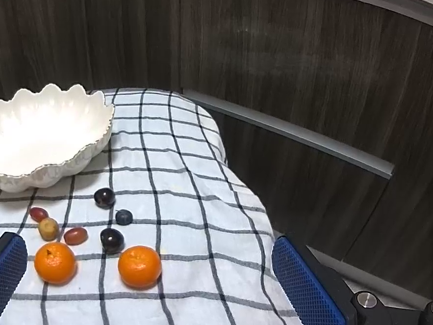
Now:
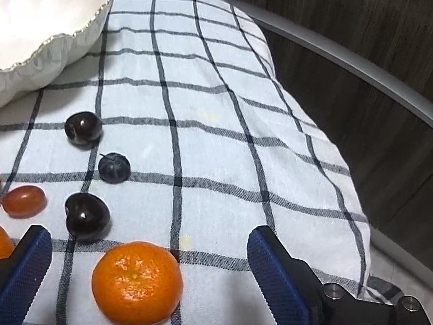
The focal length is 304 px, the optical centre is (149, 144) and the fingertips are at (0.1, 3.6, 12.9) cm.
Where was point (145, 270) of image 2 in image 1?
[143, 255]
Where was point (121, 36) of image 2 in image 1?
[120, 137]
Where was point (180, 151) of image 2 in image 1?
[159, 207]
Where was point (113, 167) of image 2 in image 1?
[123, 216]
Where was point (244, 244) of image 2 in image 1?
[194, 249]
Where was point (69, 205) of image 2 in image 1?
[102, 235]
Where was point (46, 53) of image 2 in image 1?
[82, 155]
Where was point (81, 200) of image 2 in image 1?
[108, 231]
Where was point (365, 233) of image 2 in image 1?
[265, 240]
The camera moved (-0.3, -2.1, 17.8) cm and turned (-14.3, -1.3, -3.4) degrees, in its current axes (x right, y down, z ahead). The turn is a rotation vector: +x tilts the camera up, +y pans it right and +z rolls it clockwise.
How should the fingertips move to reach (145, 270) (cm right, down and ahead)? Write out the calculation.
Match in image 1: (143, 255)
Lens distortion: small
Without the rotation = (143, 255) rotated by (14.3, 1.3, 3.4) degrees = (146, 174)
Shift in y = 174 − 270 = -96 px
Pixels from centre = 174 − 144 = 30 px
Depth = (focal length × move down − pixels from centre × move ahead) ÷ shift = (304 × (-2.1) − 30 × 17.8) ÷ (-96) = (-638.4 − 534) ÷ (-96) = -1172.4 ÷ (-96) = 12.2 cm
Right of the camera ≈ -0.2 cm
Down from the camera ≈ 5.4 cm
From the fingertips = (right, down, depth) − fingertips = (-0.2, 5.4, 12.2) − (0.1, 3.6, 12.9) = (-0.3, 1.8, -0.7) cm
Between the fingers? maybe
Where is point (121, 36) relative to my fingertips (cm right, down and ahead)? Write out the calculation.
Match in image 1: (120, 137)
Lens distortion: too large to triangulate
Depth ≈ 33.4 cm
Right of the camera ≈ -3.2 cm
Down from the camera ≈ -12.5 cm
From the fingertips = (right, down, depth) − fingertips = (-3.2, -12.5, 33.4) − (0.1, 3.6, 12.9) = (-3.3, -16.1, 20.5) cm
Between the fingers? no
